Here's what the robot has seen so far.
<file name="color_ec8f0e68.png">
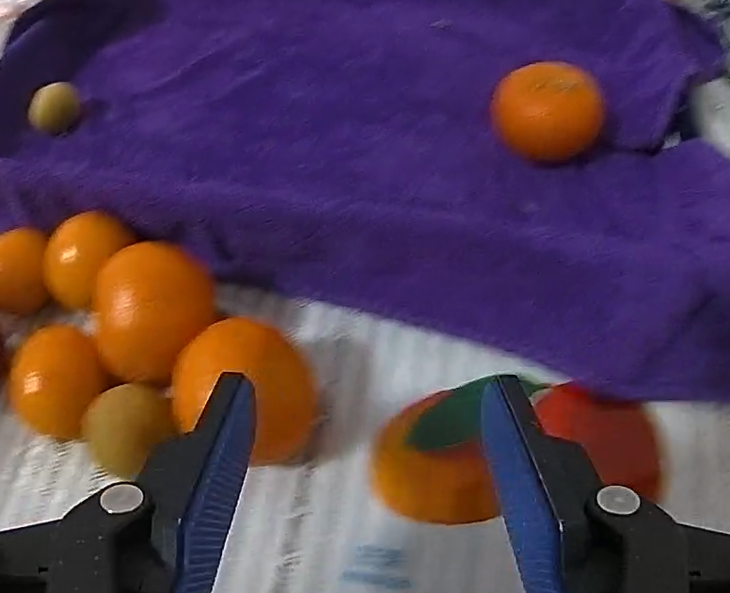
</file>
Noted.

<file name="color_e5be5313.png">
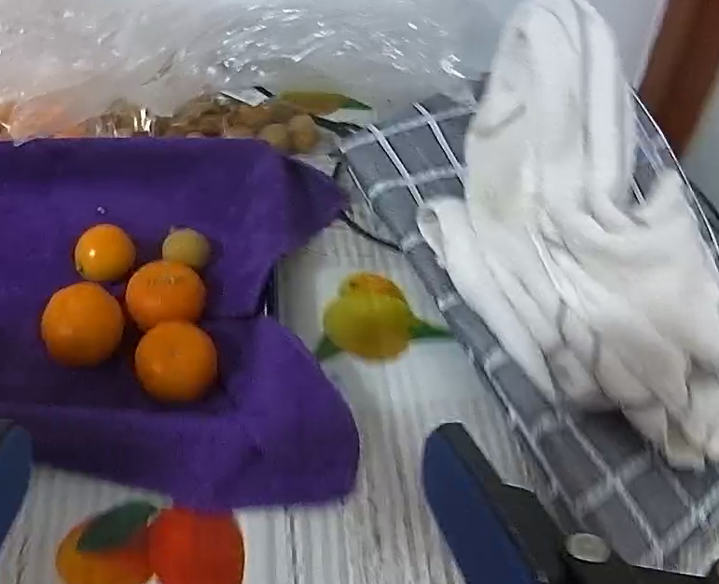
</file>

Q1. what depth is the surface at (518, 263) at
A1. 29.5 cm

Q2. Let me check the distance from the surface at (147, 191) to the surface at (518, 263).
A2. 23.6 cm

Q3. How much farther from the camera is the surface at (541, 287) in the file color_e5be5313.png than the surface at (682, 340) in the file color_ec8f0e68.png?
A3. 13.8 cm

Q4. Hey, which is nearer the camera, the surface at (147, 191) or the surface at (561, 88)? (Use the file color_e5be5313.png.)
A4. The surface at (561, 88)

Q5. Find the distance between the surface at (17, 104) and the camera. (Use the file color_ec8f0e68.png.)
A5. 25.1 cm

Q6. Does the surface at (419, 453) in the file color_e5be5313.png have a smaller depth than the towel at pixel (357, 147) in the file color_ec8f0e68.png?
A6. No

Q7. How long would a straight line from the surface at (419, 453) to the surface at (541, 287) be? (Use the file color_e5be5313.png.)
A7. 10.2 cm

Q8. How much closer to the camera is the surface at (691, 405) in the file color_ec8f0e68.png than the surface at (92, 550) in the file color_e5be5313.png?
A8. 6.1 cm

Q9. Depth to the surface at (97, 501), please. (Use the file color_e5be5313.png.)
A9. 23.1 cm

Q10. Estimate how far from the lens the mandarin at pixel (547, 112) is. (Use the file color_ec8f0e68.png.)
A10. 19.2 cm

